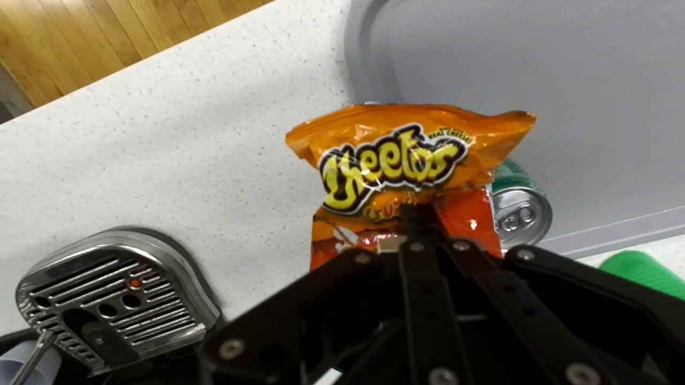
- Give the 3D distance separating the bag at <395, 155> and point <275, 65>. Reply in plain English.
- The vector from the bag at <395, 155> to point <275, 65> has a length of 20.8cm.
- Point <58, 200> is how far from the camera? Reply in plain English.
- Point <58, 200> is at a depth of 39.1cm.
- point <94, 19> vs the bag at <395, 155>, which is further away
Reply in plain English.
- Comparing how far point <94, 19> and the bag at <395, 155> are from the camera, the farther is point <94, 19>.
- Work out how far point <109, 58> is from the camera's viewpoint. Reply in plain English.
- The range from the camera to point <109, 58> is 118.4cm.
- Tell me the distance from the viewpoint to point <275, 65>. Reply in plain English.
- Point <275, 65> appears at a camera distance of 32.3cm.
